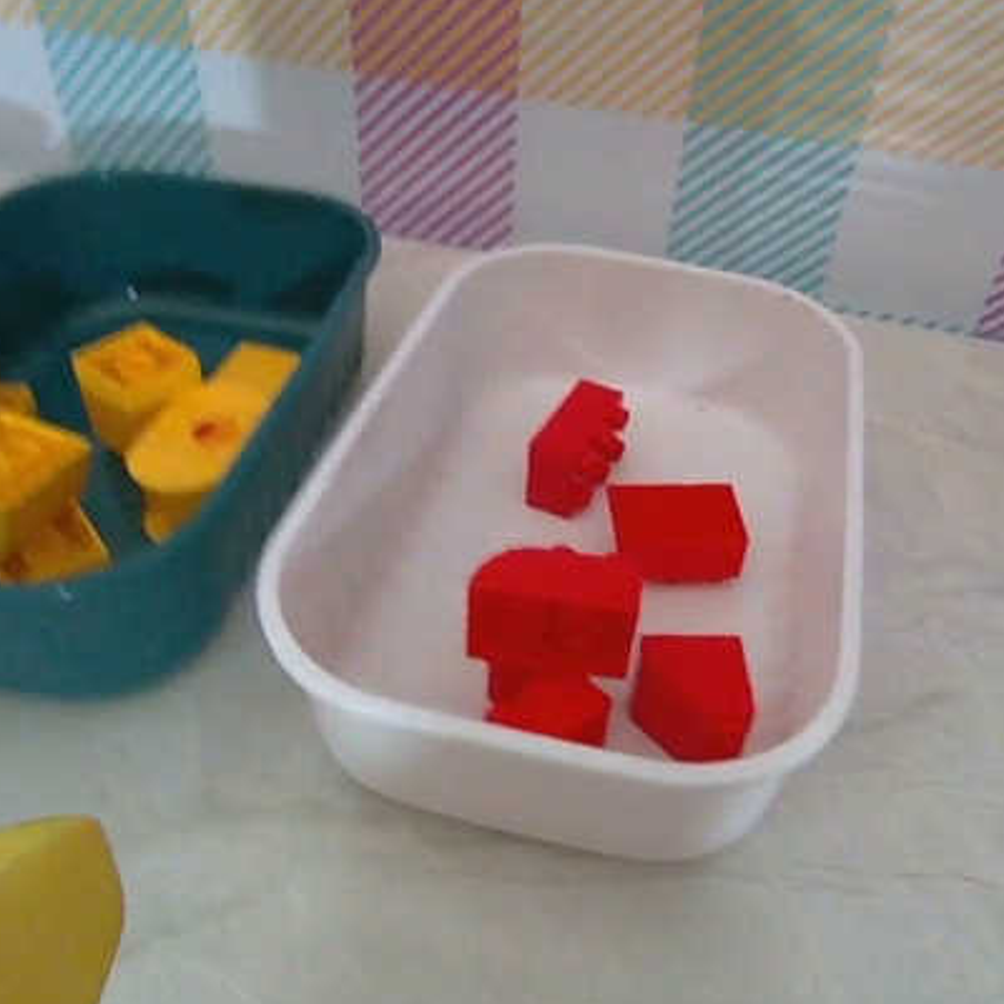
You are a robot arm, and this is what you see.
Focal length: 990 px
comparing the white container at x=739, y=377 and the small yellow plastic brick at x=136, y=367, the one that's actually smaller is the small yellow plastic brick.
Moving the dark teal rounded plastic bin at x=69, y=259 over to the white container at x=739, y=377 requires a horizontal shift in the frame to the right.
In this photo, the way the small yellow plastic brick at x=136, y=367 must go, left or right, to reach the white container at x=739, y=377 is right.
